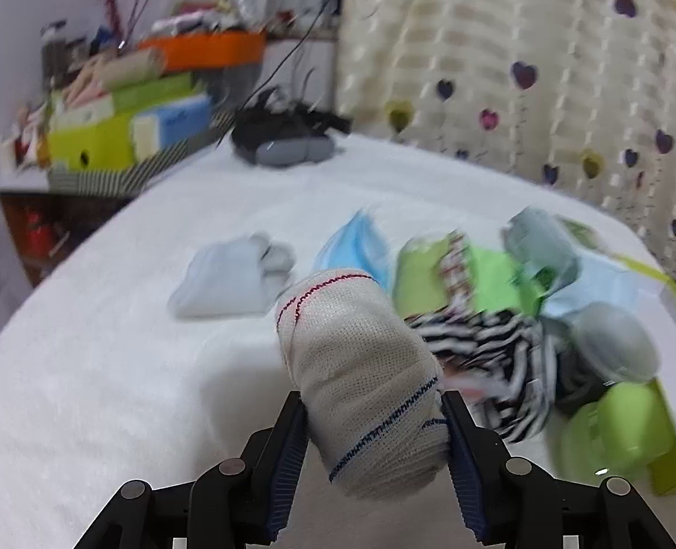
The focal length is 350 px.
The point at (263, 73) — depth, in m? The depth is 0.751m.
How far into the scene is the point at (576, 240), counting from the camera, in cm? Roughly 23.5cm.
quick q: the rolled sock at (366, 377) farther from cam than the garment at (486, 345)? no
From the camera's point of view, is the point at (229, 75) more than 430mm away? yes
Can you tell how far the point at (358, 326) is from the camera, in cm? Somewhere near 10.4cm.
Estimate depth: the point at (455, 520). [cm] About 13.1cm.
